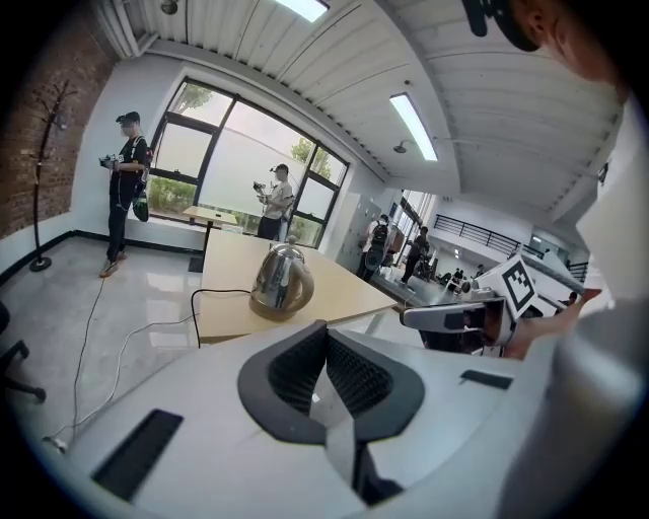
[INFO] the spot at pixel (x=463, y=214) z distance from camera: 15.0 ft
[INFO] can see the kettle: yes
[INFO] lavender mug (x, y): no lavender mug in this image
